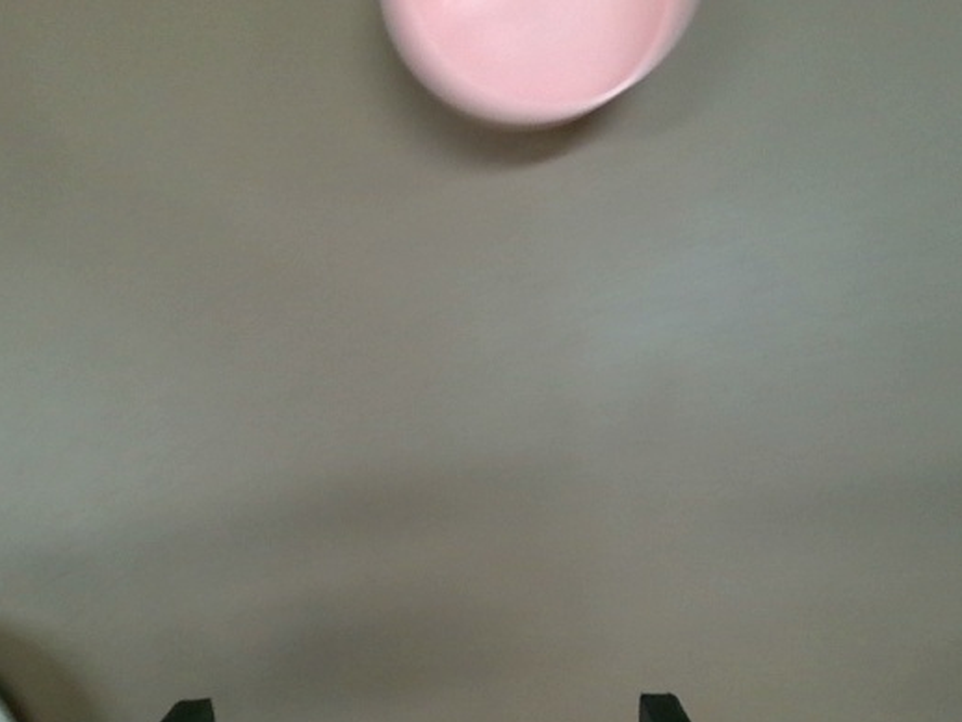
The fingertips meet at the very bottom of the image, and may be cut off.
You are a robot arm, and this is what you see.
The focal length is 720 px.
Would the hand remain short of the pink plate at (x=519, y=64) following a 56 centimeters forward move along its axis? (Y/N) N
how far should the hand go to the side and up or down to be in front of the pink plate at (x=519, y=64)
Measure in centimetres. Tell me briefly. Translate 3 centimeters to the right and 23 centimeters up.
